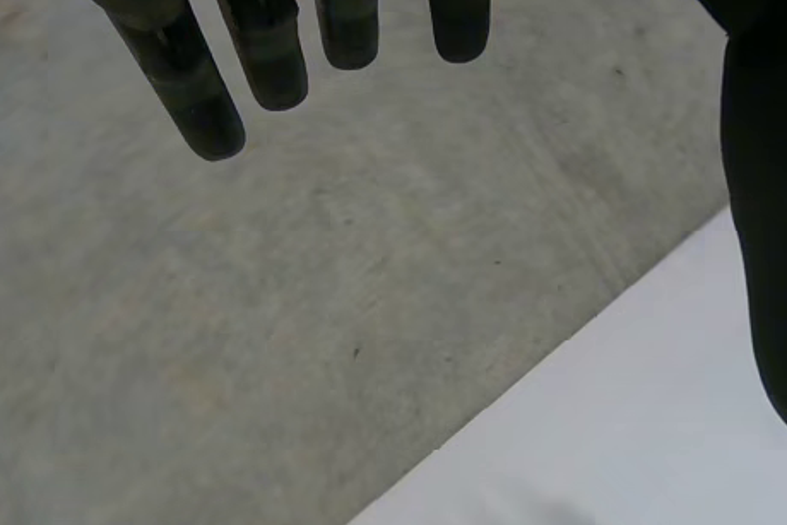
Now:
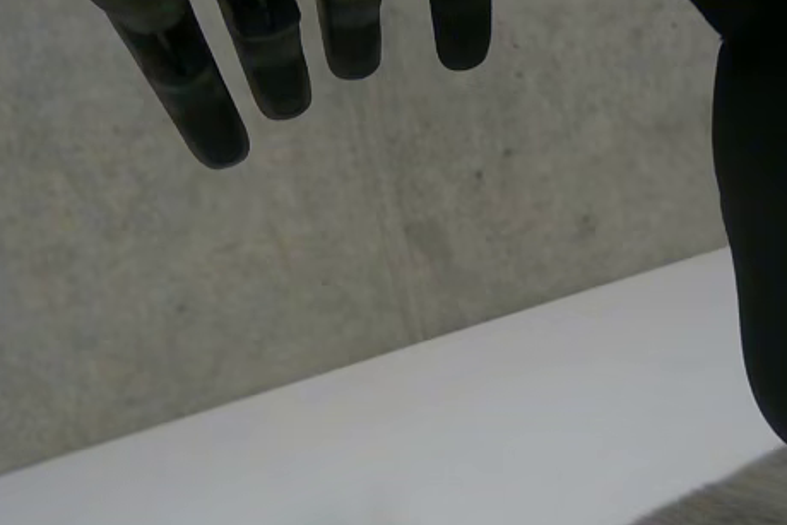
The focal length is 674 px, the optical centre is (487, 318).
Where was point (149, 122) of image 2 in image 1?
[243, 152]
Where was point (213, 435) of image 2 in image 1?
[458, 481]
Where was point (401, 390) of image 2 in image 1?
[656, 347]
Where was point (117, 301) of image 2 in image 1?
[287, 372]
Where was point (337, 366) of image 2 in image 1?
[546, 353]
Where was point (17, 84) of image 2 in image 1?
[90, 166]
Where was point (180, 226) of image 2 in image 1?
[321, 260]
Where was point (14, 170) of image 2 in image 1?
[124, 266]
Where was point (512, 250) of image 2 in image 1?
[684, 145]
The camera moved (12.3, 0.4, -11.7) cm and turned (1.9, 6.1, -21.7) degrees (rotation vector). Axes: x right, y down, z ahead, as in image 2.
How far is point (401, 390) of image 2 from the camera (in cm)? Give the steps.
Same point in image 1: (656, 347)
Lens distortion: small
With the camera's turn undone = (656, 347) rotated by (-1.9, -6.1, 21.7) degrees = (557, 414)
Shift in x = 557 − 401 = 156 px
Pixels from centre = 557 − 487 = 70 px
Depth = (focal length × move right − pixels from centre × move ahead) ÷ shift = (674 × 12.3 − 70 × (-11.7)) ÷ 156 = (8290.2 − (-819)) ÷ 156 = 9109.2 ÷ 156 = 58.4 cm
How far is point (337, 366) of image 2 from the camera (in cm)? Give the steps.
Same point in image 1: (546, 353)
Lens distortion: small
With the camera's turn undone = (546, 353) rotated by (-1.9, -6.1, 21.7) degrees = (455, 381)
Shift in x = 455 − 337 = 118 px
Pixels from centre = 455 − 487 = -32 px
Depth = (focal length × move right − pixels from centre × move ahead) ÷ shift = (674 × 12.3 − (-32) × (-11.7)) ÷ 118 = (8290.2 − 374.4) ÷ 118 = 7915.8 ÷ 118 = 67.1 cm
